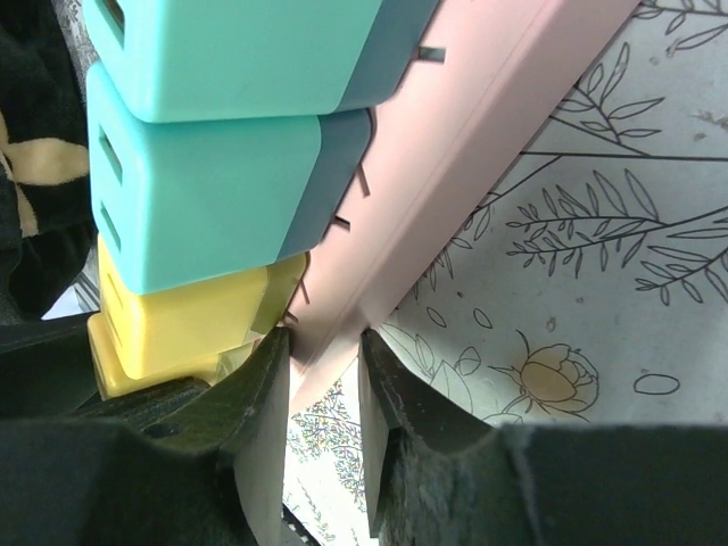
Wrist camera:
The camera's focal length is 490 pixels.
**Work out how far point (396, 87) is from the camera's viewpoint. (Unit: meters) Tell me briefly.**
Along the camera's viewing axis, point (396, 87) is 0.087 meters out.

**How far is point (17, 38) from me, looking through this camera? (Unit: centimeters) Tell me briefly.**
In camera coordinates, point (17, 38) has a depth of 33.5 centimeters.

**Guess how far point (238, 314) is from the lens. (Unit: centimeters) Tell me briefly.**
Point (238, 314) lies at roughly 12.3 centimeters from the camera.

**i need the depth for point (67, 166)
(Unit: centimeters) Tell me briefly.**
Along the camera's viewing axis, point (67, 166) is 35.5 centimeters out.

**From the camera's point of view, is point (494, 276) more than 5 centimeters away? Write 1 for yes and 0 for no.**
1

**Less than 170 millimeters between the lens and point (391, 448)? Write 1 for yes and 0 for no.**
1

